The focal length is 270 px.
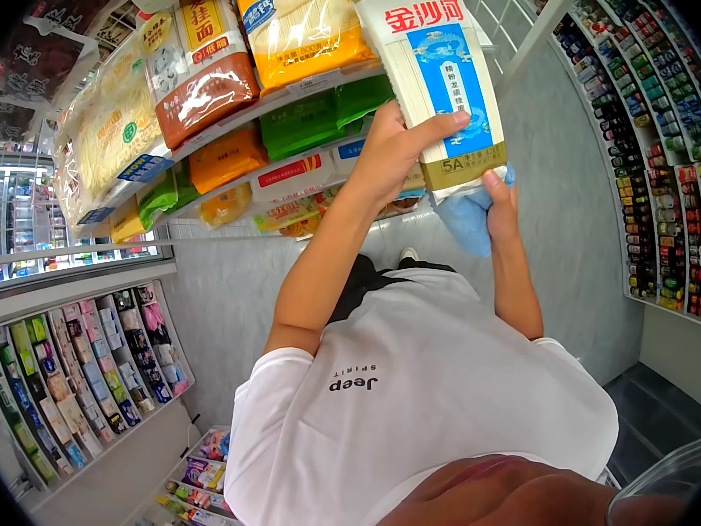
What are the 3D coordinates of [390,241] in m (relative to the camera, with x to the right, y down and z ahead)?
(0.227, -0.125, 1.522)

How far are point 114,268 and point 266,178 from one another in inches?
61.86

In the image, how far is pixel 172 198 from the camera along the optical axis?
0.356 m

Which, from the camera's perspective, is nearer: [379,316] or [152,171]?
[152,171]

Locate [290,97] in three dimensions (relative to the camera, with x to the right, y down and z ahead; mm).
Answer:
(-62, -169, 233)

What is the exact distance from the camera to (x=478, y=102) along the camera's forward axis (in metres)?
0.187

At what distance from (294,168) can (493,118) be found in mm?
539

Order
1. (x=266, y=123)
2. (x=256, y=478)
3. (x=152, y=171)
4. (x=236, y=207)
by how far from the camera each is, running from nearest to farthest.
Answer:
(x=256, y=478)
(x=152, y=171)
(x=266, y=123)
(x=236, y=207)

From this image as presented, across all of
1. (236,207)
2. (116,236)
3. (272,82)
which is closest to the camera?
(272,82)

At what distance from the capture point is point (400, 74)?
18.0cm

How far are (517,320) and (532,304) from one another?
38mm

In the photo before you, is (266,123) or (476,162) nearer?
(476,162)

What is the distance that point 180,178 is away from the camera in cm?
37.9

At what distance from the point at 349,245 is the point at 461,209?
0.134 metres

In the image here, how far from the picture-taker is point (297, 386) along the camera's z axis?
265 mm

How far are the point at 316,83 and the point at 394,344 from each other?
30.0 cm

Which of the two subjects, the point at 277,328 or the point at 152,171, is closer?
the point at 152,171

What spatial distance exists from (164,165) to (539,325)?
604mm

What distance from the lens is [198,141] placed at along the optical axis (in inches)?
9.78

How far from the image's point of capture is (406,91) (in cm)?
19.0

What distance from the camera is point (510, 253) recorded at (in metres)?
0.307

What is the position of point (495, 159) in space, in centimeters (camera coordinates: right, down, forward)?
(14.1, -10.2, 22.2)

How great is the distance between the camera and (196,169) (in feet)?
1.199
